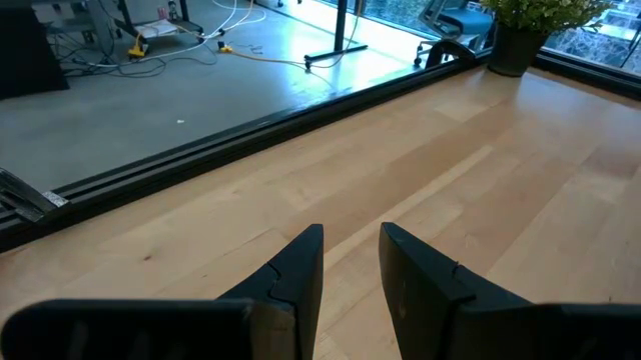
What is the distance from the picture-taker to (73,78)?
2429 millimetres

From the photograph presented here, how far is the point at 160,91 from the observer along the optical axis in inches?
93.86

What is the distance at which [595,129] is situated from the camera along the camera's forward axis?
1.555 feet

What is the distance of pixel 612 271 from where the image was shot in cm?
27.2

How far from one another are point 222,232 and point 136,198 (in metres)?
0.094

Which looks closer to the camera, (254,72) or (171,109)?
(171,109)

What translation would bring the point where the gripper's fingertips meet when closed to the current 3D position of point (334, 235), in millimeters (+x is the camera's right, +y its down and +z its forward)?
(-1, 26, 169)

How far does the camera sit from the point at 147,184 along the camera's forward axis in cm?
30.1

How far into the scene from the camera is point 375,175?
1.141ft

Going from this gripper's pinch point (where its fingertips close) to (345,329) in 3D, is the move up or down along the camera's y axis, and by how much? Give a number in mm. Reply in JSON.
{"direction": "down", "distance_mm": 78}

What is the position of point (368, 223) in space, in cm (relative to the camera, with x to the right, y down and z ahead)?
(4.0, 3.6, 29.2)

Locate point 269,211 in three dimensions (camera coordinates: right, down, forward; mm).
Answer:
(-49, 26, 294)

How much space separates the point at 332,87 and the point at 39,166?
1983 millimetres

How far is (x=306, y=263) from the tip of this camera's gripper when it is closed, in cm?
3.7

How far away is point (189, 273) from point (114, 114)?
7.530ft

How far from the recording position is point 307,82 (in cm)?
272.1

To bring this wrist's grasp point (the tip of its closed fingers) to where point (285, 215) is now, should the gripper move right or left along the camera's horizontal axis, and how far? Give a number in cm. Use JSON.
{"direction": "left", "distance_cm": 4.4}

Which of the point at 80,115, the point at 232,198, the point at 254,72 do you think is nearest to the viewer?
the point at 232,198

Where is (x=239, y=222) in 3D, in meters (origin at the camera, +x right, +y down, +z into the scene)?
(-0.073, 0.034, 0.281)

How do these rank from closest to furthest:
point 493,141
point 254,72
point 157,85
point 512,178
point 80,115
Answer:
point 512,178 → point 493,141 → point 80,115 → point 157,85 → point 254,72

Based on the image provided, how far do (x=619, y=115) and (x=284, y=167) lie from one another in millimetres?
560

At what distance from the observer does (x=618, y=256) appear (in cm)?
28.5

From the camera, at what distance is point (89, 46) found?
2.797 metres

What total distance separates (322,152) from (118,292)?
0.235m

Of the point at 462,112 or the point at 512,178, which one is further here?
the point at 462,112

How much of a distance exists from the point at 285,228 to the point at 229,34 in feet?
12.308
